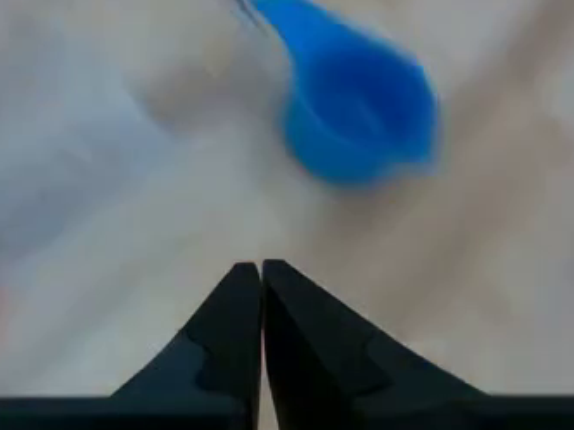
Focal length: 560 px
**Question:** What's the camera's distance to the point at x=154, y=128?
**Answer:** 0.313 m.

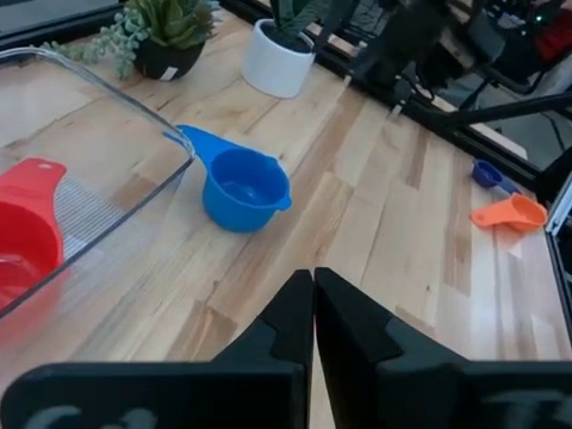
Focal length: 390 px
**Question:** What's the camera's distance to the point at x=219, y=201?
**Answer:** 0.350 m.

